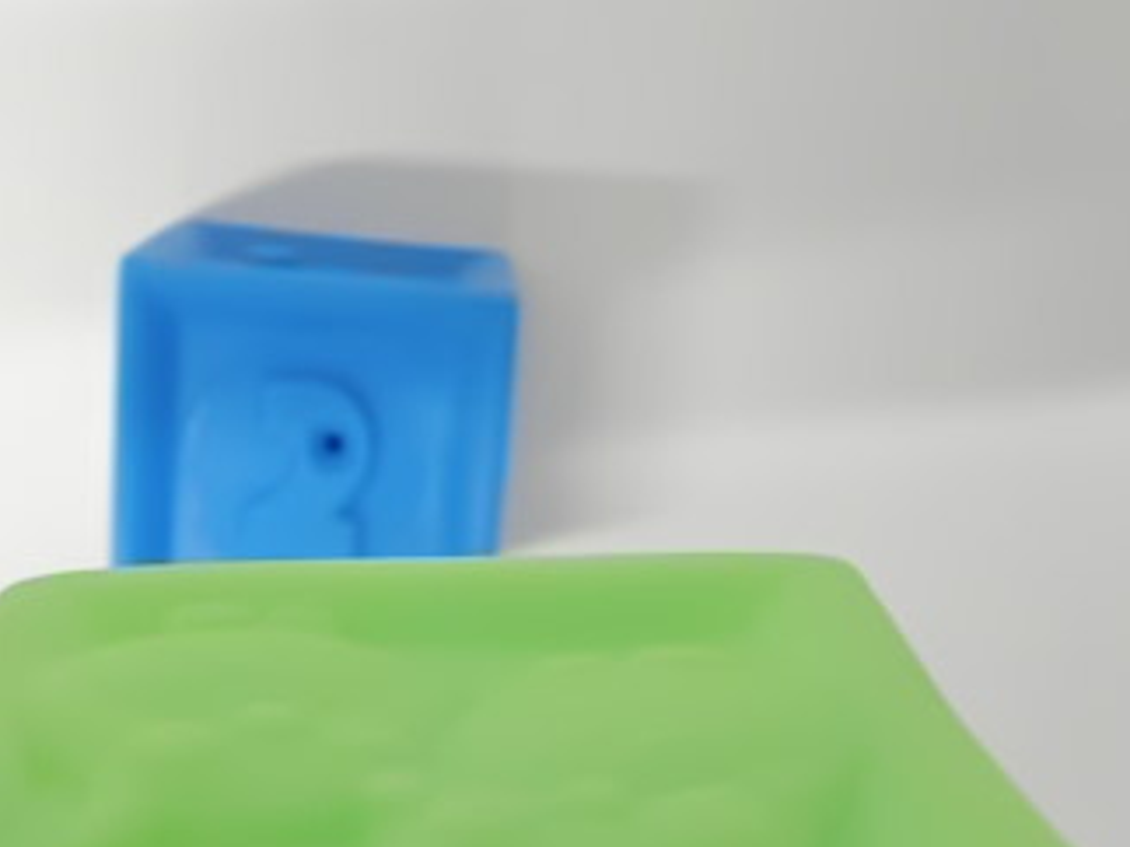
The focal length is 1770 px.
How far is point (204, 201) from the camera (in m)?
0.283
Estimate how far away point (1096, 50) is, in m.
0.274
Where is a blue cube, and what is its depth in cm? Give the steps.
Position in the image: (316, 386)
Opposite edges: (120, 392), (512, 392)
Apparent span = 512 - 120 = 392 px
True span ≈ 5.3 cm
Distance from the camera = focal length × true span / apparent span = 1770 × 5.3 / 392 = 23.9 cm
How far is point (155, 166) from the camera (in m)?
0.282
